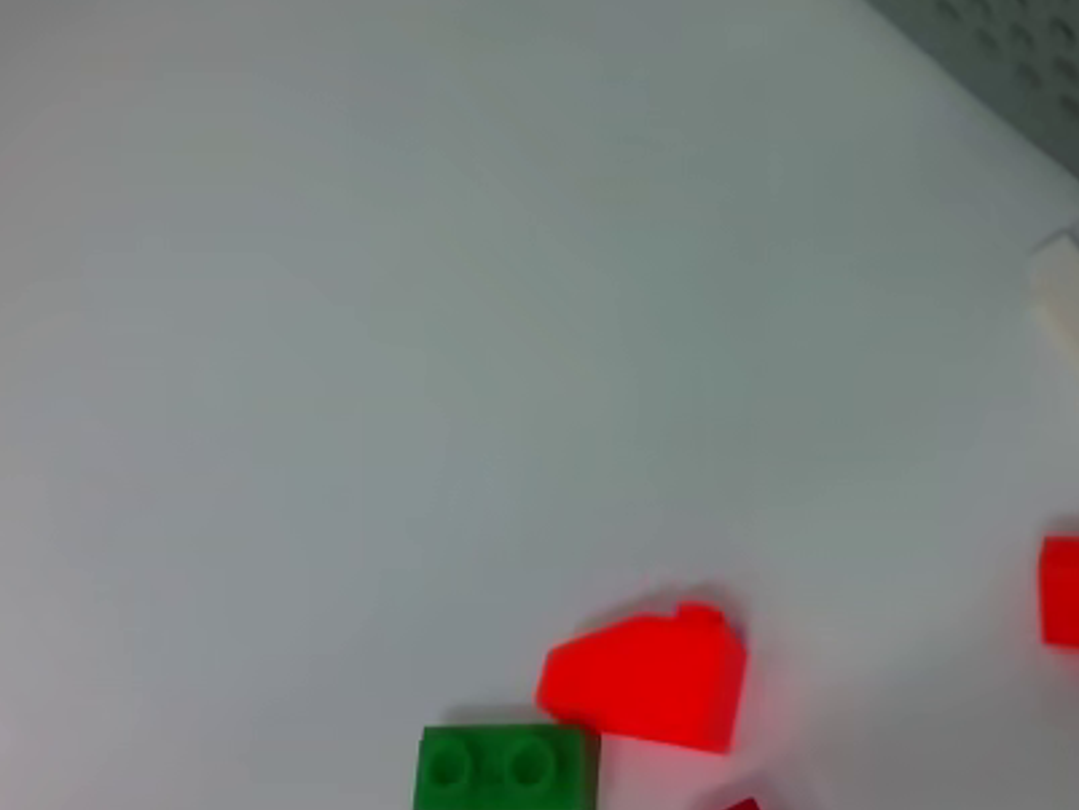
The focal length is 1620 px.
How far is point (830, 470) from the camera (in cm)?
30.0
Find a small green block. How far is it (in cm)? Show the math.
Pixel: (479, 771)
Edge pixels: (417, 773), (597, 773)
Span in the image = 597 − 417 = 180 px
Real span ≈ 3.3 cm
Distance from the camera = focal length × real span / span in the image = 1620 × 3.3 / 180 = 29.7 cm
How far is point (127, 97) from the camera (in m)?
0.41
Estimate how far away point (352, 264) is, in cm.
36.0
